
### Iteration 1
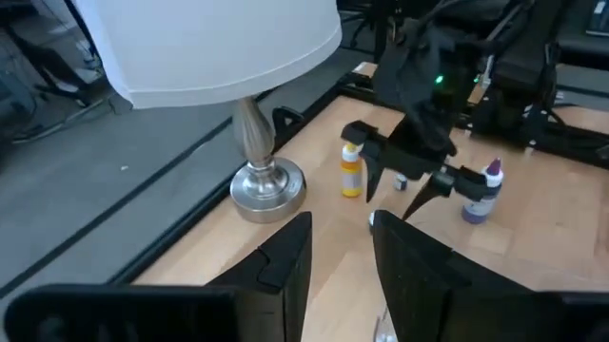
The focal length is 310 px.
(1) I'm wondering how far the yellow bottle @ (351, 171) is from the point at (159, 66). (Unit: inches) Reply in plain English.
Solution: About 12.1 inches.
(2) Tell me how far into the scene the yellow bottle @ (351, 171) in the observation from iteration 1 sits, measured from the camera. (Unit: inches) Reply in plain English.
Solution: Around 18.6 inches.

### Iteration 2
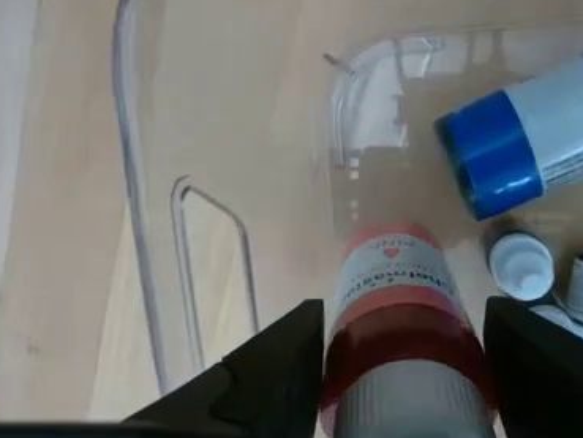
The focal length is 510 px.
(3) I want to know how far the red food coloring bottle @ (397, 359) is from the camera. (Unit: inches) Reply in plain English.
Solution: The camera is 3.4 inches from the red food coloring bottle @ (397, 359).
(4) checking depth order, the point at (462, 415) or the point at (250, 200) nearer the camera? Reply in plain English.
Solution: Closer: the point at (462, 415)

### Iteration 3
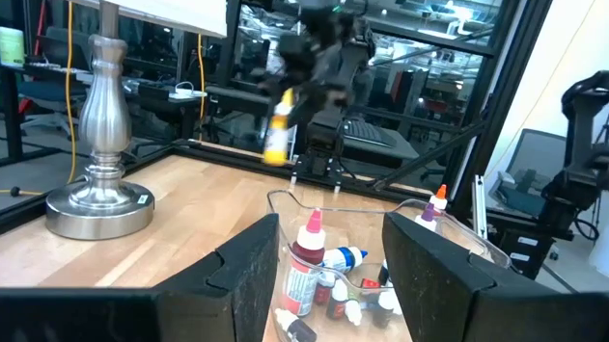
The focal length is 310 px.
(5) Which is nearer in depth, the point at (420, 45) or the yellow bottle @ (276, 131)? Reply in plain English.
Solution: The nearer one is the yellow bottle @ (276, 131).
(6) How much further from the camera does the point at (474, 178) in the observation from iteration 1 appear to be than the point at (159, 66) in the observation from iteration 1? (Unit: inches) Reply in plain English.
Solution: I'd say 4.0 inches.
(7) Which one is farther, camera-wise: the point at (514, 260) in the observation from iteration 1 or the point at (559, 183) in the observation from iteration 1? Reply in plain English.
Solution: That's the point at (559, 183) in the observation from iteration 1.
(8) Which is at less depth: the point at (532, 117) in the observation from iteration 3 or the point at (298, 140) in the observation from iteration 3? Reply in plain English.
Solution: The point at (298, 140) in the observation from iteration 3, I think.
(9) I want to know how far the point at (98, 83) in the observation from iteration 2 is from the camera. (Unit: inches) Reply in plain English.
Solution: Depth: 8.1 inches.
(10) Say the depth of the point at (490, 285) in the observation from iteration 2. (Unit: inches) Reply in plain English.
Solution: Its depth is about 7.0 inches.
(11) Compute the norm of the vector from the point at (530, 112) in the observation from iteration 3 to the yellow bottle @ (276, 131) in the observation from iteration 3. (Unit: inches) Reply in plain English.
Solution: About 150.6 inches apart.
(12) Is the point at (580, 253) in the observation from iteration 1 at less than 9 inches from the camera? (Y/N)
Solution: N.
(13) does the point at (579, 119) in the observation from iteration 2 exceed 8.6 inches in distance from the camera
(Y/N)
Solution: N.
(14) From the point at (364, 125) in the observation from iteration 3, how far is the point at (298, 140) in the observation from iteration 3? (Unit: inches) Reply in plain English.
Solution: Somewhere around 20.9 inches.
